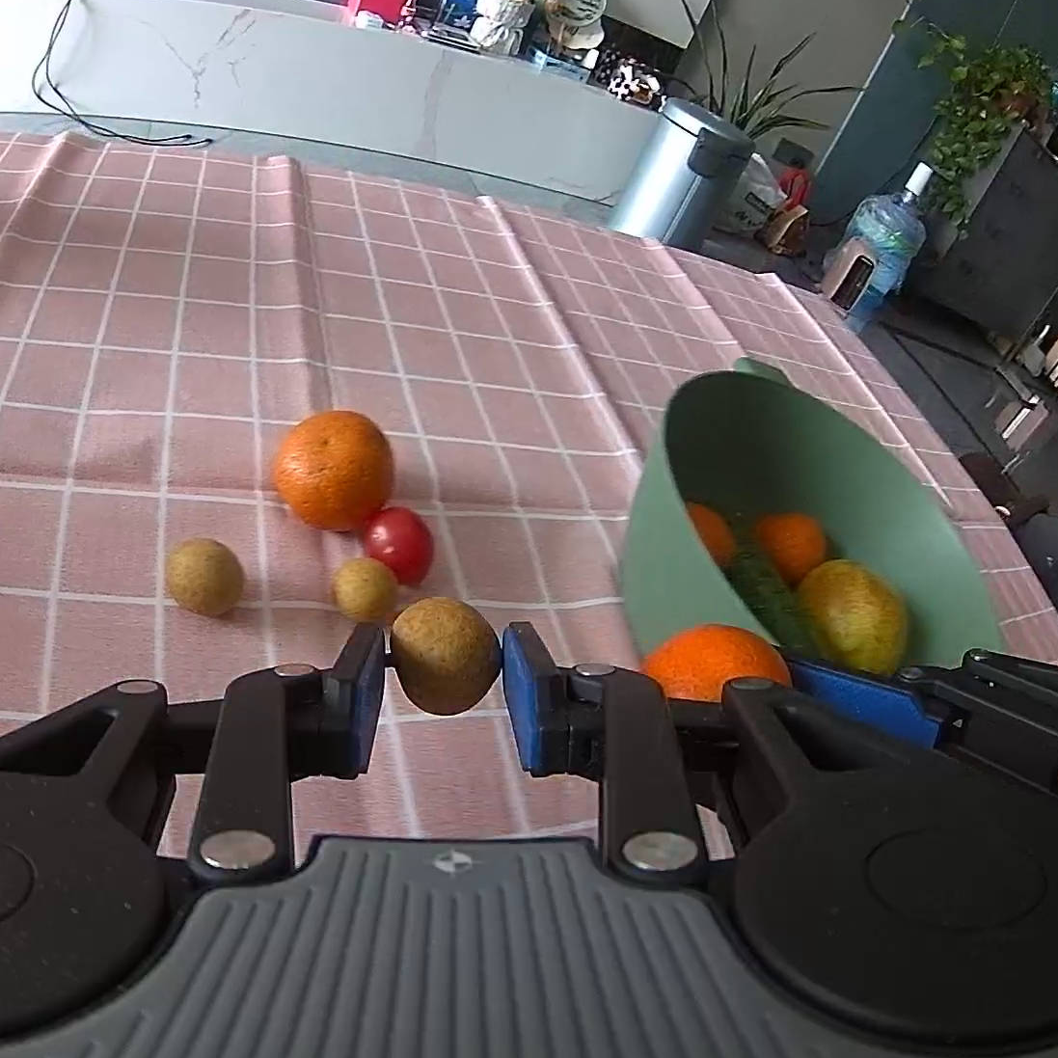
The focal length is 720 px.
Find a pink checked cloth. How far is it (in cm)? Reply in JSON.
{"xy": [48, 358], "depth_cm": 29.0}
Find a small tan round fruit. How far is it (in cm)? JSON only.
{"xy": [445, 650], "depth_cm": 14.1}
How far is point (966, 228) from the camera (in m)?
2.142
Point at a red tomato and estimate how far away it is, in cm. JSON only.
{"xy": [396, 537], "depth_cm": 26.1}
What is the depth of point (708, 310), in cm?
55.9
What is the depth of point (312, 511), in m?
0.262
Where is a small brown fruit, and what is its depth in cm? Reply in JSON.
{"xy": [364, 589], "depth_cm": 24.2}
